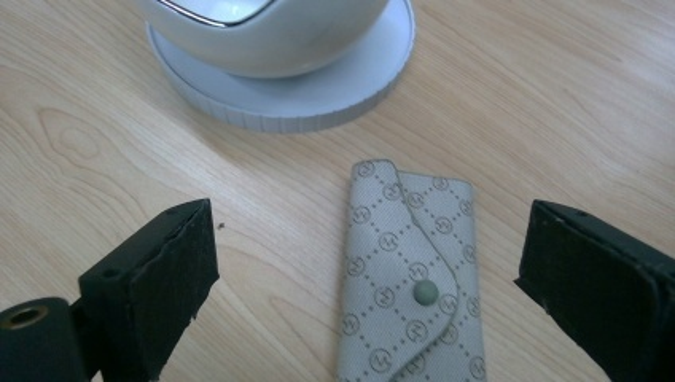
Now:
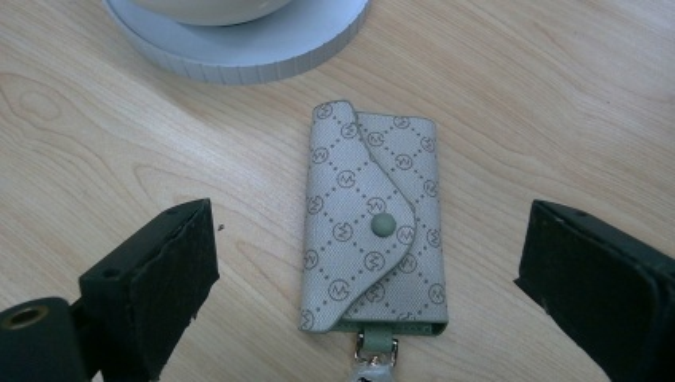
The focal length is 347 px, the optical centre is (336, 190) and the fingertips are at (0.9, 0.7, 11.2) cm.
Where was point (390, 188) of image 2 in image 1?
[433, 254]
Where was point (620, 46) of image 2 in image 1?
[645, 116]
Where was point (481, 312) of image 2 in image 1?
out of view
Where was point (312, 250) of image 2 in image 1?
[353, 315]
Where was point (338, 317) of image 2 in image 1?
out of view
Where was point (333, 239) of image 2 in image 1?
[374, 304]
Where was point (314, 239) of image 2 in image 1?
[355, 303]
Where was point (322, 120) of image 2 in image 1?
[363, 178]
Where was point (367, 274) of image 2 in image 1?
[409, 345]
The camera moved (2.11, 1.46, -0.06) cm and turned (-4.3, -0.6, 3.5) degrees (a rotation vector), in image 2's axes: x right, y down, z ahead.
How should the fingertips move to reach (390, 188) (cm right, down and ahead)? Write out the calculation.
Match in image 1: (433, 254)
Lens distortion: small
With the camera's turn undone = (433, 254) rotated by (4.3, 0.6, -3.5) degrees = (439, 221)
Shift in x = 439 − 390 = 49 px
Pixels from centre = 439 − 336 = 103 px
Depth = (focal length × move right − pixels from centre × move ahead) ÷ shift = (347 × 2.11 − 103 × (-0.06)) ÷ 49 = (732.17 − (-6.18)) ÷ 49 = 738.35 ÷ 49 = 15.1 cm
Right of the camera = (x − centre x) × depth ÷ focal length = (390 − 336) × 15.1 ÷ 347 = 2.3 cm
Down from the camera = (y − centre y) × depth ÷ focal length = (188 − 190) × 15.1 ÷ 347 = -0.1 cm
From the fingertips = (right, down, depth) − fingertips = (2.3, -0.1, 15.1) − (0.9, 0.7, 11.2) = (1.4, -0.8, 3.9) cm
Would the fingertips close on that exact spot? no
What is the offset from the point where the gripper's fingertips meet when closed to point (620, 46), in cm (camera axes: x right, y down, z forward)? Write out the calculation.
Match in image 1: (645, 116)
Lens distortion: small
With the camera's turn undone = (645, 116) rotated by (4.3, 0.6, -3.5) degrees = (652, 68)
Shift in x = 652 − 620 = 32 px
Pixels from centre = 652 − 336 = 316 px
Depth = (focal length × move right − pixels from centre × move ahead) ÷ shift = (347 × 2.11 − 316 × (-0.06)) ÷ 32 = (732.17 − (-18.96)) ÷ 32 = 751.13 ÷ 32 = 23.5 cm
Right of the camera ≈ 19.4 cm
Down from the camera ≈ -9.8 cm
From the fingertips = (right, down, depth) − fingertips = (19.4, -9.8, 23.5) − (0.9, 0.7, 11.2) = (18.5, -10.5, 12.3) cm
Would the fingertips close on that exact spot? no
